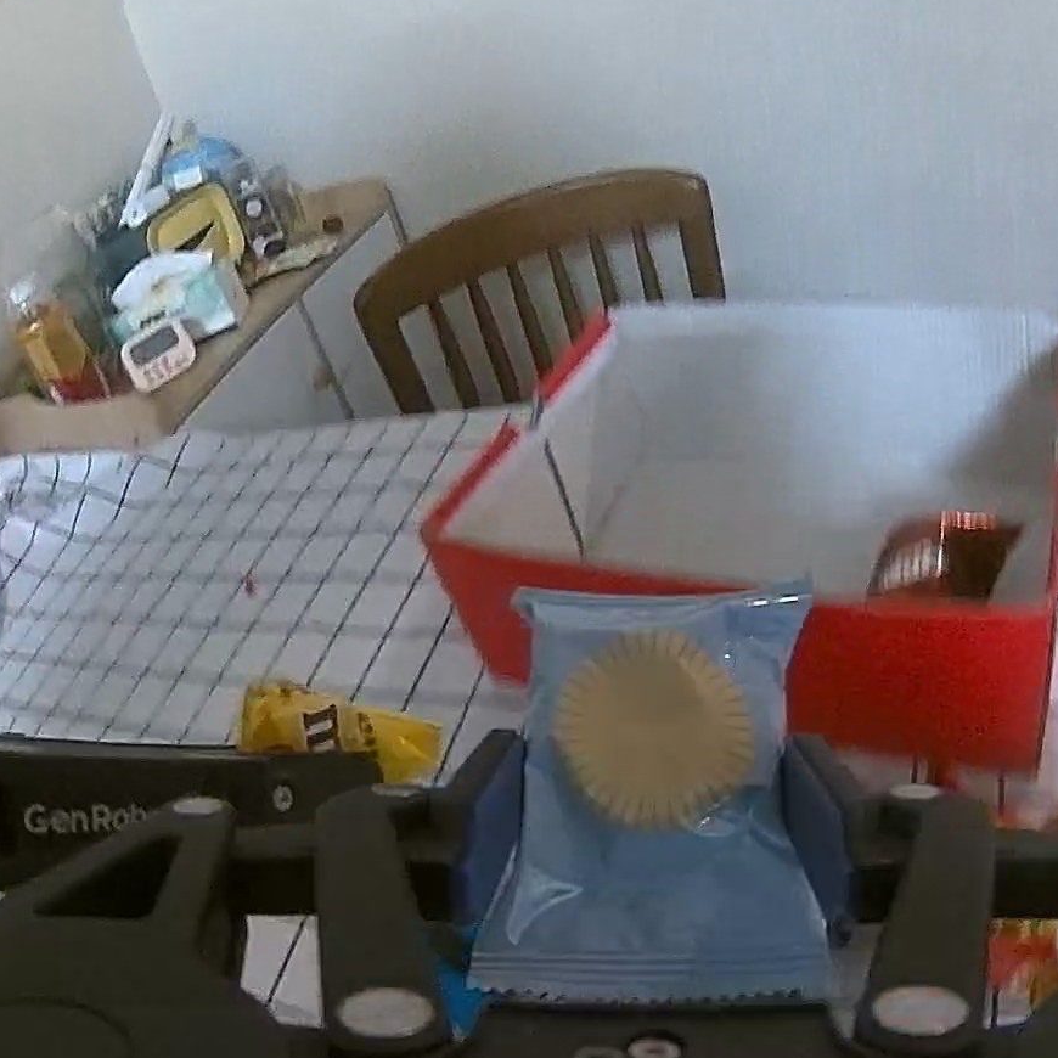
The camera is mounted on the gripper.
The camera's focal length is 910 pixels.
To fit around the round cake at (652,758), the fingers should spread 28 mm.
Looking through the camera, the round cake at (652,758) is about 128 mm away.
